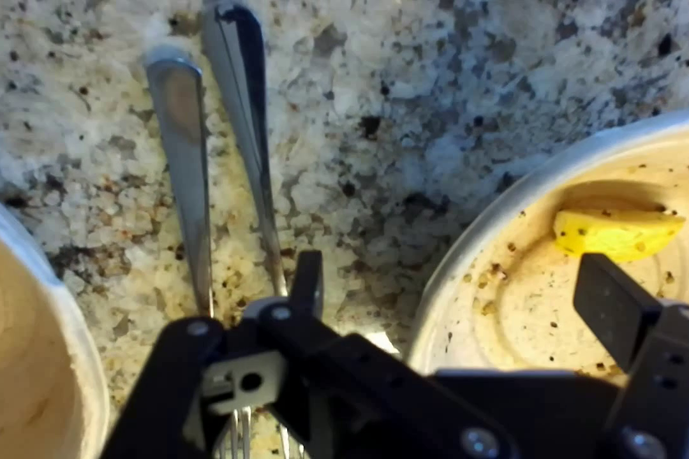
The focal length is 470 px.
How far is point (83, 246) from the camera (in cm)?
20.0
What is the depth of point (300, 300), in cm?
12.5
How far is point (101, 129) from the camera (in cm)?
18.4
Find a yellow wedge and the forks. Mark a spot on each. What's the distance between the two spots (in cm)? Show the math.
Yellow wedge: at (619, 232), depth ~ 19.4 cm
Forks: at (182, 140), depth ~ 18.8 cm
Difference across the image ~ 18.2 cm
Depth difference = 19.4 - 18.8 = 0.6 cm
Straight-line distance = sqrt(difference across the image**2 + depth difference**2) = sqrt(18.2**2 + 0.6**2) = 18.2 cm
